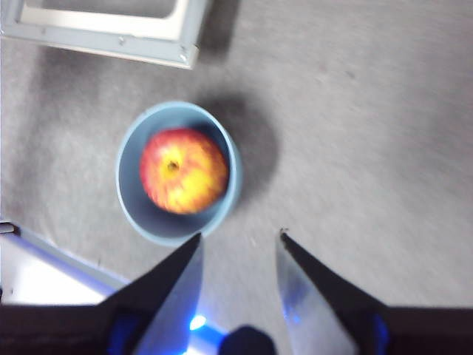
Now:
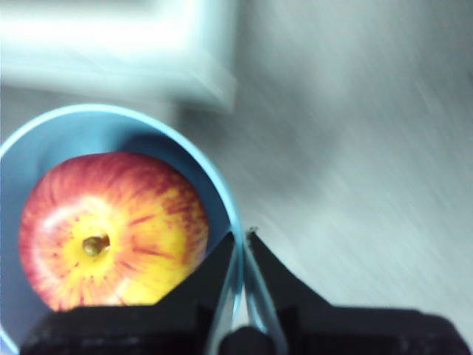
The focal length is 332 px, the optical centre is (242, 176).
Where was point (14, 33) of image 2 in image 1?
[78, 17]
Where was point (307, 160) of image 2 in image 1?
[251, 115]
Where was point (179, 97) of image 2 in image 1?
[176, 69]
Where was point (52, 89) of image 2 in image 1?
[97, 59]
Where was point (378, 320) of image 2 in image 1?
on the gripper
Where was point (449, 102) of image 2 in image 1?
[337, 81]
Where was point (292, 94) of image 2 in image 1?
[246, 71]
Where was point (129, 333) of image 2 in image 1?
on the gripper
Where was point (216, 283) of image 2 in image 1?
on the gripper
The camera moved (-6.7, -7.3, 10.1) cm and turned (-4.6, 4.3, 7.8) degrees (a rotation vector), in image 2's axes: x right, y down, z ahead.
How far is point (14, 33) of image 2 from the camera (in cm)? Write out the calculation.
In image 1: (78, 17)
Lens distortion: small
Without the rotation = (78, 17) rotated by (4.6, -4.3, -7.8) degrees = (14, 3)
Disparity in y = 3 - 33 = -30 px
Pixels from centre = 3 - 176 = -173 px
Depth = (focal length * move down - pixels from centre * move ahead) / disparity = (332 * (-7.3) - (-173) * 10.1) / (-30) = (-2423.6 - (-1747.3)) / (-30) = -676.3 / (-30) = 22.5 cm
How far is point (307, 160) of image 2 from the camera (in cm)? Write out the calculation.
In image 1: (251, 115)
Lens distortion: small
Without the rotation = (251, 115) rotated by (4.6, -4.3, -7.8) degrees = (216, 88)
Disparity in x = 216 - 307 = -91 px
Pixels from centre = 216 - 242 = -26 px
Depth = (focal length * move right - pixels from centre * move ahead) / disparity = (332 * (-6.7) - (-26) * 10.1) / (-91) = (-2224.4 - (-262.6)) / (-91) = -1961.8 / (-91) = 21.6 cm
